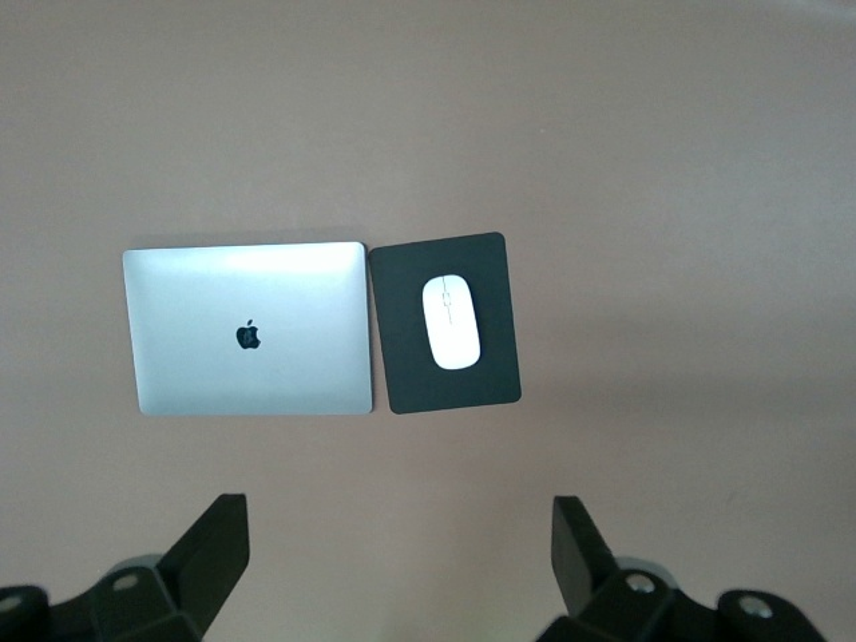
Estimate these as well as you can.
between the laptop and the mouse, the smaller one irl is the mouse.
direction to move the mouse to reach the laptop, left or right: left
